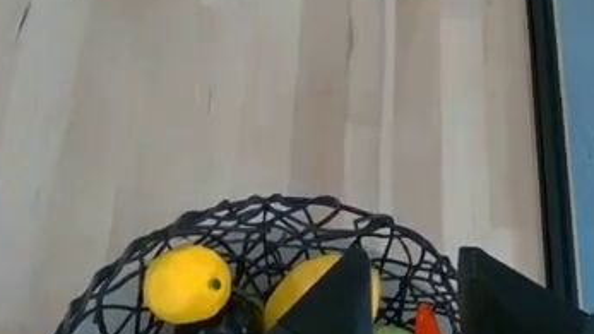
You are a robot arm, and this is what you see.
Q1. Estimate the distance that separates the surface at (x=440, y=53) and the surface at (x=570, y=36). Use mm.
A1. 1216mm

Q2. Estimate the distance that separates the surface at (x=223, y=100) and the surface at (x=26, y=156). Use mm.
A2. 165mm

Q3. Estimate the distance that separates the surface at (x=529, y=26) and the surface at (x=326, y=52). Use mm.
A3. 227mm

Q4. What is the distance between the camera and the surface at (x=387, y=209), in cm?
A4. 49.4cm

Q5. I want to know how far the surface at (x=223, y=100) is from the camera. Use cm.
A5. 50.7cm

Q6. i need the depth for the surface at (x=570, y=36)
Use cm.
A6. 154.3cm

